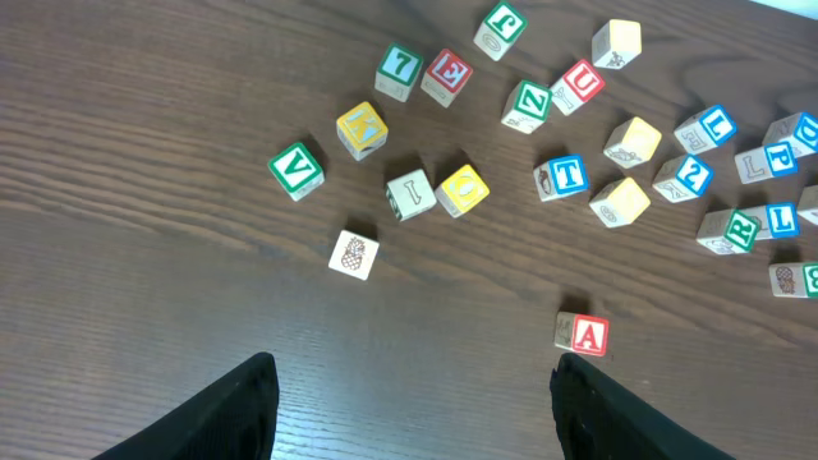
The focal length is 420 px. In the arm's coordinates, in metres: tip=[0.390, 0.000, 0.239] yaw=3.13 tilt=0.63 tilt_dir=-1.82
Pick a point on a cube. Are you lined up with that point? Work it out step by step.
Cube: pixel (294, 166)
Going straight down, the gripper lands at: (358, 316)
Error right in the image: about -0.053 m
Error up in the image: about 0.112 m
Image right, in the arm's axes = (cos(yaw), sin(yaw)) = (cos(3.13), sin(3.13)) = (-1.000, 0.012)
Image up, in the arm's axes = (-sin(yaw), cos(yaw)) = (-0.012, -1.000)
Move = error right * image right + error up * image up = -0.053 * (-1.000, 0.012) + 0.112 * (-0.012, -1.000) = (0.052, -0.113) m
Goal = tip + move = (0.390, 0.000) + (0.052, -0.113) = (0.442, -0.113) m
Distance to move = sqrt(0.052^2 + (-0.113)^2) = 0.124 m
Lined up (within 0.02 m)? 0.124 >= 0.02, so no
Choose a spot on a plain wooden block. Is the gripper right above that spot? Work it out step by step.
Plain wooden block: pixel (617, 38)
Going straight down, the gripper lands at: (358, 316)
Error right in the image: about 0.220 m
Error up in the image: about 0.247 m
Image right, in the arm's axes = (cos(yaw), sin(yaw)) = (cos(3.13), sin(3.13)) = (-1.000, 0.012)
Image up, in the arm's axes = (-sin(yaw), cos(yaw)) = (-0.012, -1.000)
Move = error right * image right + error up * image up = 0.220 * (-1.000, 0.012) + 0.247 * (-0.012, -1.000) = (-0.223, -0.244) m
Goal = tip + move = (0.390, 0.000) + (-0.223, -0.244) = (0.167, -0.244) m
Distance to move = sqrt((-0.223)^2 + (-0.244)^2) = 0.331 m
Lined up (within 0.02 m)? 0.331 >= 0.02, so no
